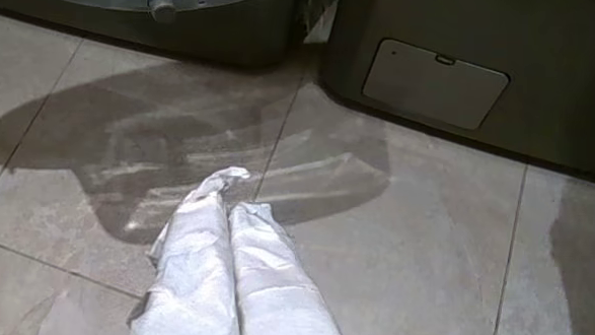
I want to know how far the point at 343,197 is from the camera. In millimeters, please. 925 millimeters.
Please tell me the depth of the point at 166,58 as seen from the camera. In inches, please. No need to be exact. 40 inches.
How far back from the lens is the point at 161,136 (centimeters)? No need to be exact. 93 centimeters.
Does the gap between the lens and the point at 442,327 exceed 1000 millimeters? No.
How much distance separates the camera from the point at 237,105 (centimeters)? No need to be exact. 98 centimeters.
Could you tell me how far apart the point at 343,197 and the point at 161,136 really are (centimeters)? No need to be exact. 26 centimeters.
